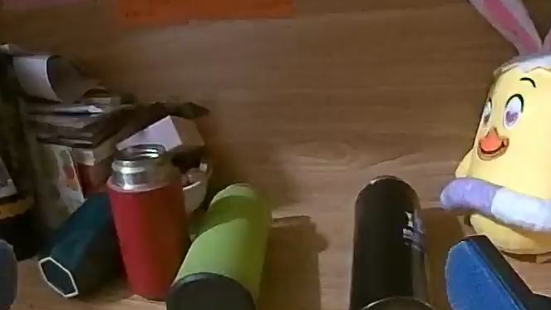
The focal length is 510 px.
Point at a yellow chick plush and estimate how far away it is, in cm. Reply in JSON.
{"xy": [527, 182], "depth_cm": 35.1}
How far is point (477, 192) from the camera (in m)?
0.374
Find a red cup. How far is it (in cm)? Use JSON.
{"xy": [144, 189], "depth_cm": 39.5}
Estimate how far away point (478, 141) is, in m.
0.431
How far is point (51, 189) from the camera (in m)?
0.549
